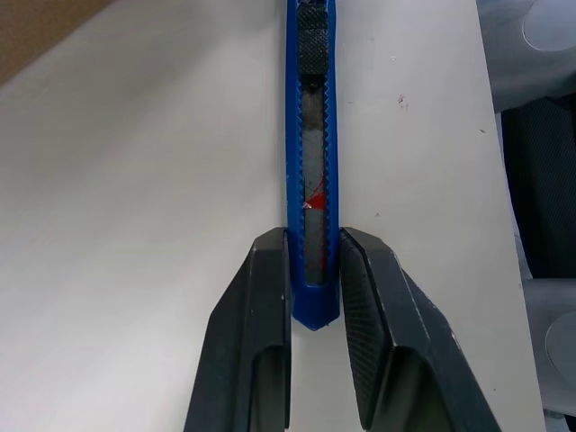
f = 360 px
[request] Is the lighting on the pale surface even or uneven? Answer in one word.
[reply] Uneven
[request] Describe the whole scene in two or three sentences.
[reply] Two dark gripper fingers reach in from the bottom of the view, on either side of the tip of a long, narrow blue cutter with a grey strip and a red mark along its middle. Below them is a plain, pale surface with a few small specks on it. A brown area shows in the top left corner, and grey and black objects are partly visible along the right edge.
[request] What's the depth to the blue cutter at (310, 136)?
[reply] 4in
